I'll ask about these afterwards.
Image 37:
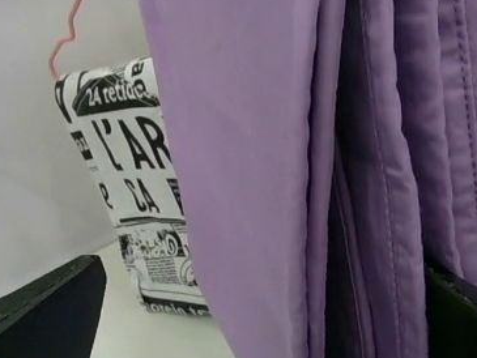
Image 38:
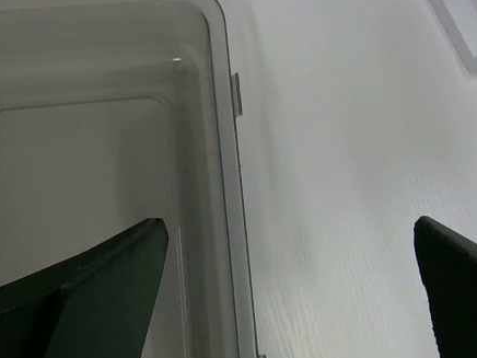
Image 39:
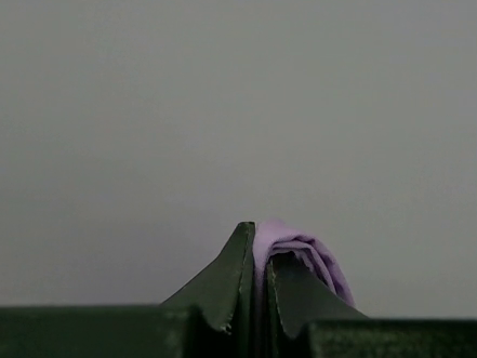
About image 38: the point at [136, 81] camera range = 43.3 centimeters
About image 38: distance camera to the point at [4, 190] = 42.5 centimeters
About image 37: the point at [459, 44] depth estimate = 11.6 centimeters
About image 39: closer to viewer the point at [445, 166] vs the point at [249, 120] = The point at [249, 120]
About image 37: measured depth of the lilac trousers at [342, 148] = 11.8 centimeters
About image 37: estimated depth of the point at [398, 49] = 11.4 centimeters
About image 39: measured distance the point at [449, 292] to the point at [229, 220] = 34.7 centimeters
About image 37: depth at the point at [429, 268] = 12.6 centimeters
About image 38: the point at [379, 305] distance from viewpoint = 39.6 centimeters
